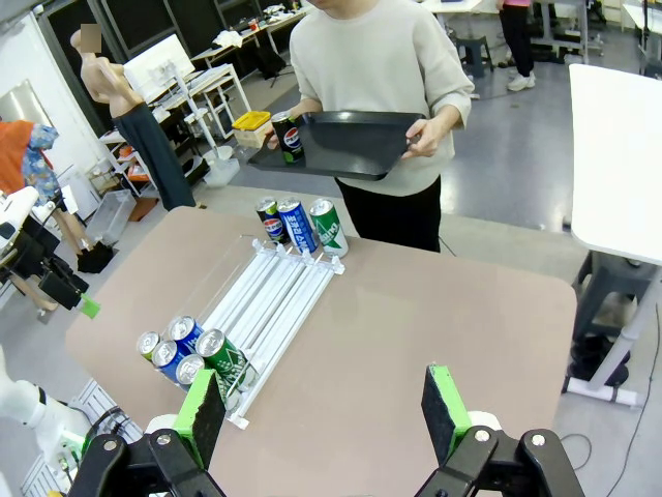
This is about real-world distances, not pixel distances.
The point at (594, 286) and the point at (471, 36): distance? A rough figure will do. Approximately 311 cm.
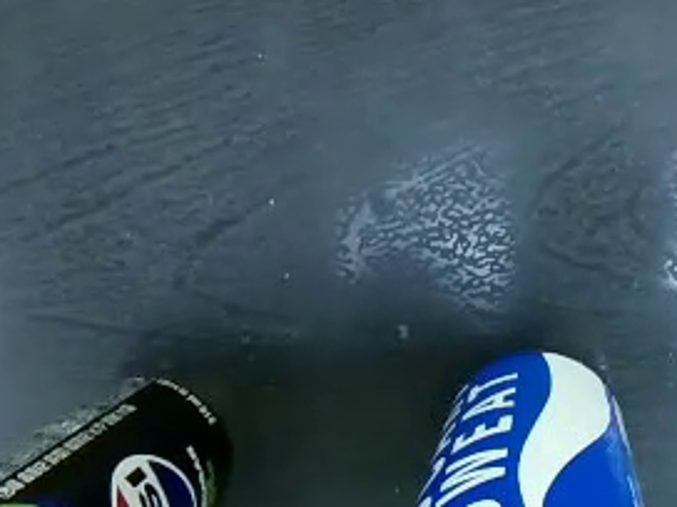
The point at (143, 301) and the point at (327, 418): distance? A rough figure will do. Approximately 7 cm.
